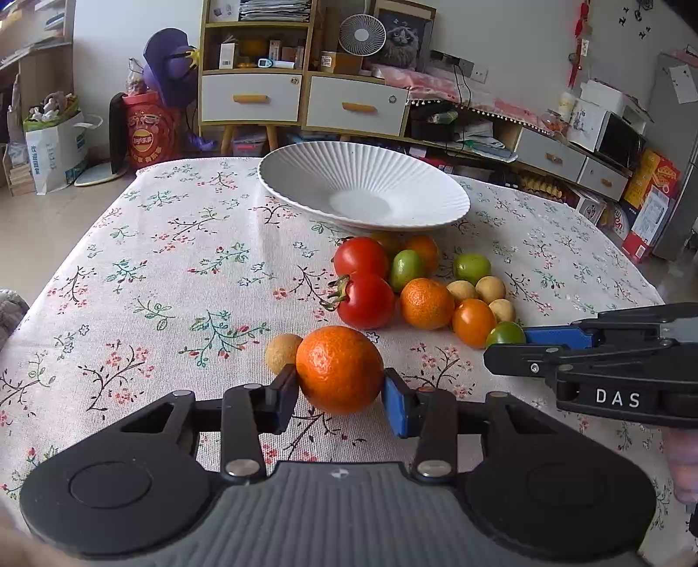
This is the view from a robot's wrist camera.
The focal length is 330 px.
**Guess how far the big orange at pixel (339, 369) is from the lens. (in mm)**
about 131 millimeters

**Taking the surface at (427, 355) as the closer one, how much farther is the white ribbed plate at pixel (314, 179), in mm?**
about 125 millimeters

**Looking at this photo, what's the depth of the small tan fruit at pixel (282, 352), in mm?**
about 161 millimeters

